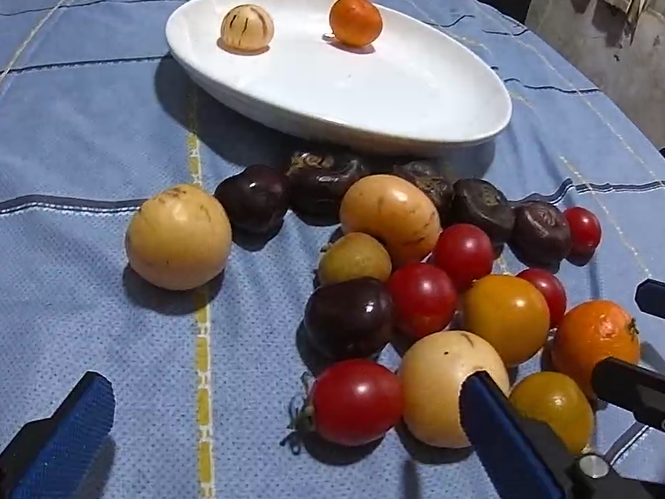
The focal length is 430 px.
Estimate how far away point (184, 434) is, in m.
0.132
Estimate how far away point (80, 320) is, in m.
0.152
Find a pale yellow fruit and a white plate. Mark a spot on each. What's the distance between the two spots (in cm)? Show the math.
Pale yellow fruit: pixel (178, 238), depth ≈ 14.7 cm
White plate: pixel (421, 94), depth ≈ 30.5 cm
Difference in the image plane ≈ 18.8 cm
Depth difference = 30.5 - 14.7 = 15.8 cm
Total distance = √(difference in the image plane² + depth difference²) = √(18.8² + 15.8²) = 24.6 cm
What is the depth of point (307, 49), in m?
0.320
